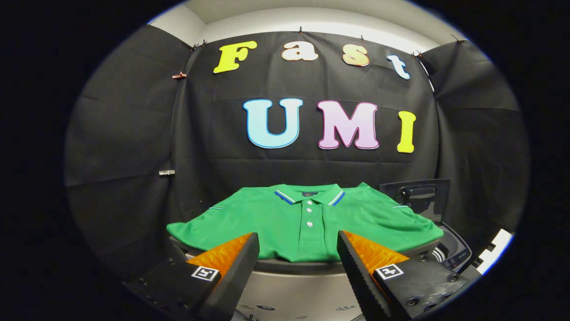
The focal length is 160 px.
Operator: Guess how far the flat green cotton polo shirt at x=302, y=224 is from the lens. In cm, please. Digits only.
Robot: 20.5
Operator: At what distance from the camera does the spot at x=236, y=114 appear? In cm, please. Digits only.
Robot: 84.3
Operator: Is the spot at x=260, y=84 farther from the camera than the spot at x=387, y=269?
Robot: yes
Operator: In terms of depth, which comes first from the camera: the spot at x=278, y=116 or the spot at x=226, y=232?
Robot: spot at x=226, y=232
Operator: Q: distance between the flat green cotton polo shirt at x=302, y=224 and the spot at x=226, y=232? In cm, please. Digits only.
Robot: 10.6
